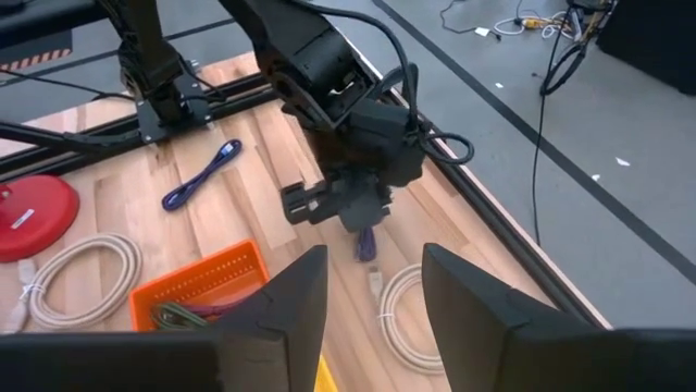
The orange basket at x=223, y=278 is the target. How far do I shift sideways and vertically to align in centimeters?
16.9 cm to the left, then 20.1 cm down

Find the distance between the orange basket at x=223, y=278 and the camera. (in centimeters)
~45.6 cm

